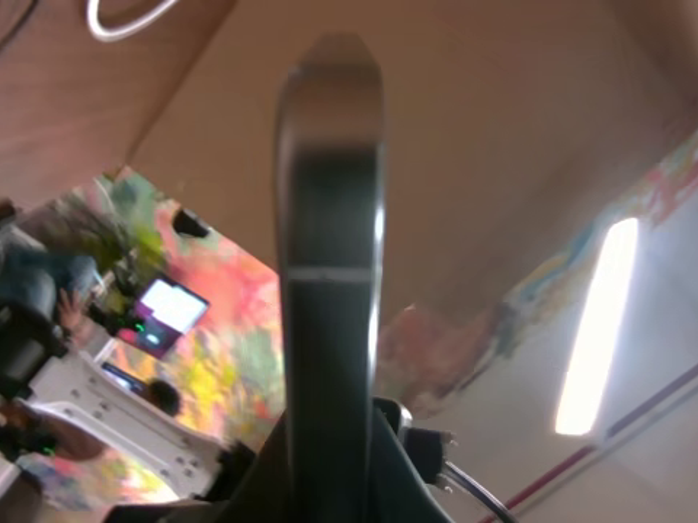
Q1. How far away from the viewer does pixel (671, 391) sit? Tell me briefly.
A1. Looks like 7.0 ft.

Q2. Give an estimate of the distance between pixel (682, 281) and pixel (35, 98). Tell me briefly.
A2. That's roughly 8.4 ft.

Q3. Report the depth value at pixel (35, 98). Tell me briefly.
A3. Roughly 1.4 ft.

Q4. How far off is pixel (595, 503) from whoever took this picture? Tell me briefly.
A4. Depth: 7.1 ft.

Q5. Which has the larger depth value, pixel (439, 51) or pixel (682, 281)? Tell me briefly.
A5. Pixel (682, 281) sits farther back.

